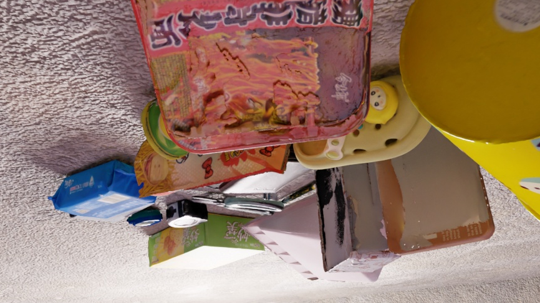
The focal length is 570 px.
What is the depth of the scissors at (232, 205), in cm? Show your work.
Edge pixels: (191, 198), (283, 209)
True span across the line of sight ~ 16.2 cm
Apparent span = sqrt((283 - 191)**2 + (209 - 198)**2) = 93 px
Depth = focal length * true span / apparent span = 570 * 16.2 / 93 = 99.3 cm
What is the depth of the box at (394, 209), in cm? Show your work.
Edge pixels: (319, 224), (482, 177)
True span across the line of sight ~ 23.3 cm
Apparent span = sqrt((482 - 319)**2 + (224 - 177)**2) = 170 px
Depth = focal length * true span / apparent span = 570 * 23.3 / 170 = 78.1 cm
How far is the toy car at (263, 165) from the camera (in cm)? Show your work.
Edge pixels: (213, 158), (290, 150)
True span across the line of sight ~ 10.9 cm
Apparent span = sqrt((290 - 213)**2 + (158 - 150)**2) = 77 px
Depth = focal length * true span / apparent span = 570 * 10.9 / 77 = 80.7 cm
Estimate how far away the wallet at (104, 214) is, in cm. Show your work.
Edge pixels: (70, 216), (153, 204)
True span across the line of sight ~ 14.3 cm
Apparent span = sqrt((153 - 70)**2 + (216 - 204)**2) = 84 px
Depth = focal length * true span / apparent span = 570 * 14.3 / 84 = 97.0 cm
